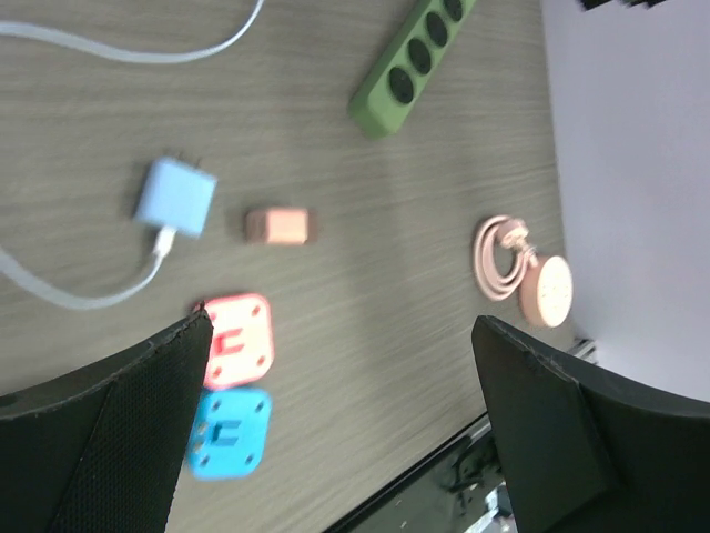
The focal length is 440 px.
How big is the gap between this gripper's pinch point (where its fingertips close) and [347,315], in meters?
0.268

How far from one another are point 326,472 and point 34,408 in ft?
1.216

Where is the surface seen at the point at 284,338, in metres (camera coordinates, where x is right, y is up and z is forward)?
(-0.061, -0.059, 0.372)

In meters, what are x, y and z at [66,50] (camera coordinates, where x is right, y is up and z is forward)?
(-0.182, 0.137, 0.270)

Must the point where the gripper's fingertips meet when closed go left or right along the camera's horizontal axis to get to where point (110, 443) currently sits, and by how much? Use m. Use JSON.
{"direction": "left", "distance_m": 0.044}

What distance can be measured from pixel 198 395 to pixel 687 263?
29.16 inches

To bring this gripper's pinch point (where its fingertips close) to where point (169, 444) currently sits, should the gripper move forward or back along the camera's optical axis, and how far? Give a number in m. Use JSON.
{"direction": "back", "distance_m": 0.038}

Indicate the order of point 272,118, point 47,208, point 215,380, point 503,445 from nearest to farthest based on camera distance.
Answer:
point 503,445
point 47,208
point 215,380
point 272,118

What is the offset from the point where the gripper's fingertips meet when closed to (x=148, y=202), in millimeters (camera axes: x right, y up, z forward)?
(-132, 61, 133)

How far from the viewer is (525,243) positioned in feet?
1.892

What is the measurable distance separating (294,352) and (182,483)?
0.129m

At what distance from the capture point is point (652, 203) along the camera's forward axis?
651 mm

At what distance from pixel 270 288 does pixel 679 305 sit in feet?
2.107

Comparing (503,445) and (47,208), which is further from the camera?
(47,208)

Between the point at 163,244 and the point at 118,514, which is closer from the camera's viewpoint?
the point at 118,514

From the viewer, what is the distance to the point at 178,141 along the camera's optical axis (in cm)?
31.4

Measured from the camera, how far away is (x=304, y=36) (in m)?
0.382

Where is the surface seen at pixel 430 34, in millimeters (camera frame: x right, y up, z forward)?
(77, 240, 444)

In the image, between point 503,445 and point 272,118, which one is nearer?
point 503,445

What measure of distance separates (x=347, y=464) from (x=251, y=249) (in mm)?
227

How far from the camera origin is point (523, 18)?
2.028ft

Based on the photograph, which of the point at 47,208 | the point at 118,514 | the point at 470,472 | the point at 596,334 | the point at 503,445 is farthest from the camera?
the point at 596,334

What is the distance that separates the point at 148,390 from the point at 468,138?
0.509 meters

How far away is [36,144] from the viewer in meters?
0.260

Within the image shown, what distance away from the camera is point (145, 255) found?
0.987ft

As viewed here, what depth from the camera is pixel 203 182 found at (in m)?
0.299

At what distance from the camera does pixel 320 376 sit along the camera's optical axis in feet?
1.299
